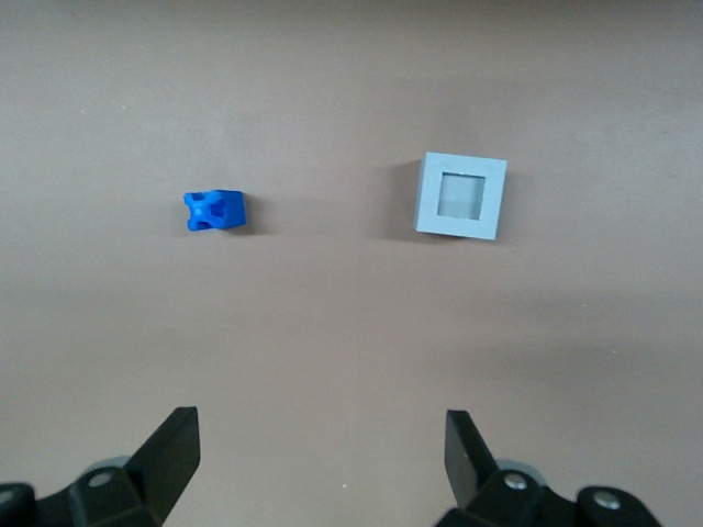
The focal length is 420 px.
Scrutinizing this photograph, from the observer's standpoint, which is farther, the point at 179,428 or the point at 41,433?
the point at 41,433

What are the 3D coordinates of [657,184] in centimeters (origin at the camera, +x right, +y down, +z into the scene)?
(39.2, -10.3, 54.5)

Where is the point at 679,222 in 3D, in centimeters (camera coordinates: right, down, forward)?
(42.4, -5.5, 55.1)

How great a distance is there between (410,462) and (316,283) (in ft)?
0.979

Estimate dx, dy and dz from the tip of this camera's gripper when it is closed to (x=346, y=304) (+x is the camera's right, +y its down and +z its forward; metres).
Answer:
(-0.004, 0.003, 0.436)

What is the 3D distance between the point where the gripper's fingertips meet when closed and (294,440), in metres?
0.520

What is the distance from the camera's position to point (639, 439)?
1.952 feet

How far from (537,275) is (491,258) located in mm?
67

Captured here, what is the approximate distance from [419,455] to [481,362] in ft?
0.545

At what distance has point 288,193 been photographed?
574mm

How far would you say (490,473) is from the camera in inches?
4.16

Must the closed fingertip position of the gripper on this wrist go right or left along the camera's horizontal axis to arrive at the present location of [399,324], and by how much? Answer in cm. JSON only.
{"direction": "right", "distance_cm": 6.9}

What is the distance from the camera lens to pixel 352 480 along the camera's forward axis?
628 millimetres

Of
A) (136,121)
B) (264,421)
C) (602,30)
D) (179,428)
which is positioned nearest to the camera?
(179,428)

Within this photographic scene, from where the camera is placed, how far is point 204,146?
22.47 inches

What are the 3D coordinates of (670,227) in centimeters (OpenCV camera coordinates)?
(41.4, -4.8, 55.2)

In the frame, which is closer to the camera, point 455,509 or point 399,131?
point 455,509

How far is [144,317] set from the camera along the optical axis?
611 millimetres

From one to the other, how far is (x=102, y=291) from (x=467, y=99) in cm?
57.3

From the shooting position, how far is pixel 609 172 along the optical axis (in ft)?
1.793

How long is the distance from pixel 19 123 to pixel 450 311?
0.651m

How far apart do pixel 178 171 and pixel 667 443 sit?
783 mm

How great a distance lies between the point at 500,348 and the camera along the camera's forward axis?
588mm

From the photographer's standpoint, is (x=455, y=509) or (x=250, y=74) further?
(x=250, y=74)

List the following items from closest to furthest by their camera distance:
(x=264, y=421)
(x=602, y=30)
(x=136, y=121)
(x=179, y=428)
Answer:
(x=179, y=428)
(x=602, y=30)
(x=136, y=121)
(x=264, y=421)

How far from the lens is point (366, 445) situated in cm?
61.9

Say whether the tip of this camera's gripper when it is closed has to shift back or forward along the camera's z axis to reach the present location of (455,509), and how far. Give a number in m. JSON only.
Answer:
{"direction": "back", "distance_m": 0.060}
